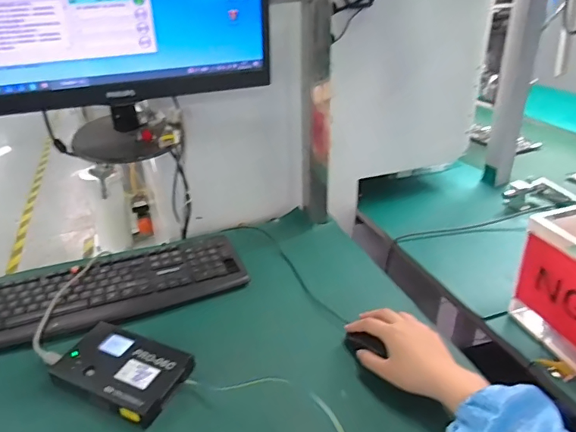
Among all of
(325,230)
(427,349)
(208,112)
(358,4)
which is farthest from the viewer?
(208,112)

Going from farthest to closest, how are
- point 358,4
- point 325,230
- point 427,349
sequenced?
point 325,230 > point 358,4 > point 427,349

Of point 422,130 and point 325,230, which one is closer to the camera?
point 325,230

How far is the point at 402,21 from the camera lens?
0.840 meters

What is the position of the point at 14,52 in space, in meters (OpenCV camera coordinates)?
(-0.341, -0.204, 0.539)

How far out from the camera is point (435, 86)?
956 mm

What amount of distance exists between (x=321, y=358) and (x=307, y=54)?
18.70 inches

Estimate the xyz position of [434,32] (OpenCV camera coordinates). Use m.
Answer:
(0.264, -0.334, 0.858)

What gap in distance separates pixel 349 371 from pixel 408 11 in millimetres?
618

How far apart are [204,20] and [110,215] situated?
151.0cm

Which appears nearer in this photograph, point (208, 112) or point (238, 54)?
point (238, 54)

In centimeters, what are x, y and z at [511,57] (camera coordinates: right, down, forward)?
(43.4, -31.0, 93.9)

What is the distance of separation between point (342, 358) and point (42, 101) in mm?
519

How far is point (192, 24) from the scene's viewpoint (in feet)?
1.967

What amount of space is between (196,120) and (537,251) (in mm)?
677

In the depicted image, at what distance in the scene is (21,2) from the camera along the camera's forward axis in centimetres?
51.8

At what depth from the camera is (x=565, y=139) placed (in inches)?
48.95

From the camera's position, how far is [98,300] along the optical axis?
25.77 inches

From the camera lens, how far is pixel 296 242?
2.703 feet

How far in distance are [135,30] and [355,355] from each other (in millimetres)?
508

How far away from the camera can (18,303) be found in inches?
25.56

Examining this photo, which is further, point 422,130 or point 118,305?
point 422,130

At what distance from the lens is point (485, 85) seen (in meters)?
1.255
